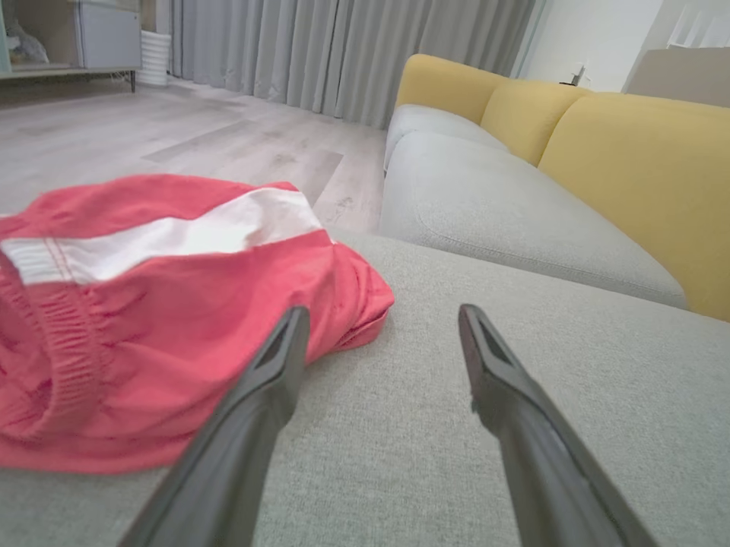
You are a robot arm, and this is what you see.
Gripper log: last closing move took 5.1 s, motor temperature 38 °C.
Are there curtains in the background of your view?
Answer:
Yes, grey curtains.
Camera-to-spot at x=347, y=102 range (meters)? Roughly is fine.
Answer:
3.6 m
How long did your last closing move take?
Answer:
The last closing move took 5.1 s.
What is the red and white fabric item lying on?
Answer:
It is lying on the grey upholstered surface in front of you.
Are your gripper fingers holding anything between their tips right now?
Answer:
No, there is nothing held between the fingertips.
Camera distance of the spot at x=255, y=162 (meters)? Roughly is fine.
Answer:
1.9 m
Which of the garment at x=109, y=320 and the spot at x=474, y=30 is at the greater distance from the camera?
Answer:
the spot at x=474, y=30
